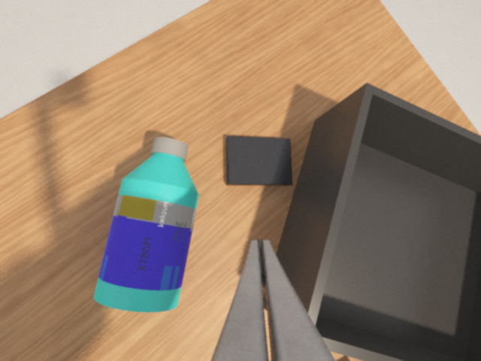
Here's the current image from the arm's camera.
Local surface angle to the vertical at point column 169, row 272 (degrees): 52
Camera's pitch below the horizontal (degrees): 75
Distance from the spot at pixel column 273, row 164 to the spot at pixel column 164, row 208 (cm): 12.6
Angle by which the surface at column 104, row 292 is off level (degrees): 43
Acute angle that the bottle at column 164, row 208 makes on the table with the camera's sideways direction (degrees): 80
